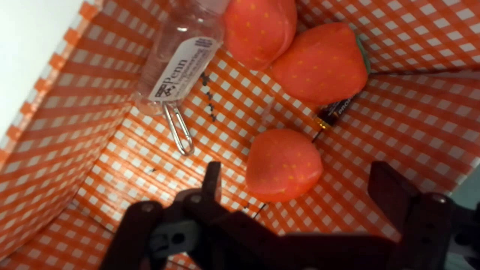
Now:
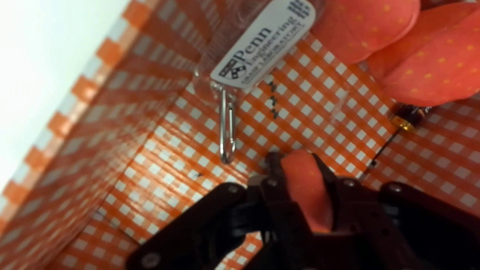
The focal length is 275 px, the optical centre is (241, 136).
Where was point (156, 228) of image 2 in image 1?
[120, 215]
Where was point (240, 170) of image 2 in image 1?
[188, 165]
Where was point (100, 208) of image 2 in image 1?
[74, 200]
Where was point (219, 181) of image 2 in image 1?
[169, 176]
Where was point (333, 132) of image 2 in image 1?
[265, 132]
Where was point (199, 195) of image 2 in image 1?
[154, 187]
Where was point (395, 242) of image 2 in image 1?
on the gripper
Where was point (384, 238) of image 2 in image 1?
on the gripper
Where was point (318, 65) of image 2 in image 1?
[246, 77]
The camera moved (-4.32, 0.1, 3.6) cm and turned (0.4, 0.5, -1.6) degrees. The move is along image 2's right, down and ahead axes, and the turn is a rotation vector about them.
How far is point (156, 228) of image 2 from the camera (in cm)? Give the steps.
In image 1: (120, 215)
Lens distortion: small
Without the rotation = (120, 215) rotated by (-0.4, -0.5, 1.6) degrees = (115, 214)
Disparity in x = 115 − 156 = -41 px
Pixels from centre = 115 − 241 = -126 px
Depth = (focal length × move right − pixels from centre × move ahead) / disparity = (275 × (-4.32) − (-126) × 3.6) / (-41) = (-1188 − (-453.6)) / (-41) = -734.4 / (-41) = 17.9 cm
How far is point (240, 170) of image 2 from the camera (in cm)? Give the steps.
In image 1: (188, 165)
Lens distortion: small
Without the rotation = (188, 165) rotated by (-0.4, -0.5, 1.6) degrees = (185, 165)
Disparity in x = 185 − 240 = -55 px
Pixels from centre = 185 − 241 = -56 px
Depth = (focal length × move right − pixels from centre × move ahead) / disparity = (275 × (-4.32) − (-56) × 3.6) / (-55) = (-1188 − (-201.6)) / (-55) = -986.4 / (-55) = 17.9 cm
